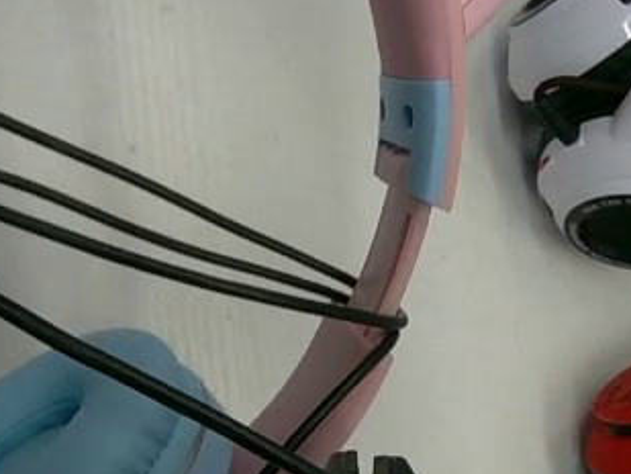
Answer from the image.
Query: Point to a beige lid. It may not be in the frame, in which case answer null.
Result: null
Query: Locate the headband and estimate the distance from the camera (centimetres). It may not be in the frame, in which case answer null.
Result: (x=417, y=111), 14.4 cm
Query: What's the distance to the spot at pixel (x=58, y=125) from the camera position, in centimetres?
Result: ~32.9 cm
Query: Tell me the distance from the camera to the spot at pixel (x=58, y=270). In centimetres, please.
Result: ~32.0 cm
